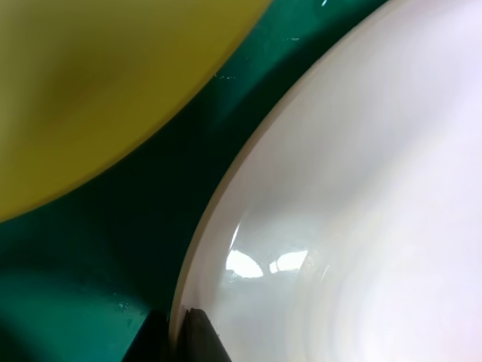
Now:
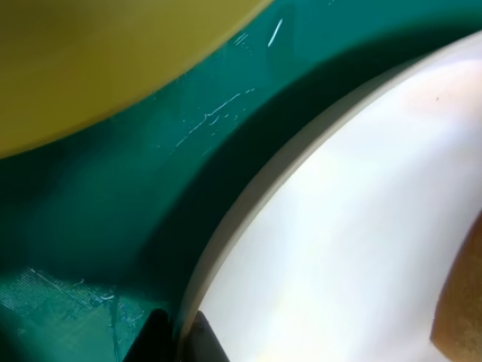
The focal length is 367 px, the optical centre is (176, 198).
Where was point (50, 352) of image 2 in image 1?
[30, 323]
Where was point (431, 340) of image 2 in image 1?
out of view
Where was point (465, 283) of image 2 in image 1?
out of view
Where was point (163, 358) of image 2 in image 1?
on the gripper
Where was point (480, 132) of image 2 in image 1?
out of view
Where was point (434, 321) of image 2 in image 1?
out of view
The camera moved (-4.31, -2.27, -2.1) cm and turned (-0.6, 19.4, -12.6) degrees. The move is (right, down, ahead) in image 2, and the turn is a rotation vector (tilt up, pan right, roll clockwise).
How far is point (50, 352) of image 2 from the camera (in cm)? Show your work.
Match in image 1: (30, 323)
Lens distortion: small
With the camera's turn undone = (30, 323) rotated by (0.6, -19.4, 12.6) degrees = (-175, 290)
Disparity in x = -175 - 50 = -225 px
Pixels from centre = -175 - 176 = -351 px
Depth = (focal length × move right - pixels from centre × move ahead) / disparity = (367 × (-4.31) - (-351) × (-2.1)) / (-225) = (-1581.77 - 737.1) / (-225) = -2318.87 / (-225) = 10.3 cm
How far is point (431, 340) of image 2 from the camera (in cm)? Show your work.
Match in image 1: out of view, so can't triangulate
Estimated depth ≈ 15.1 cm
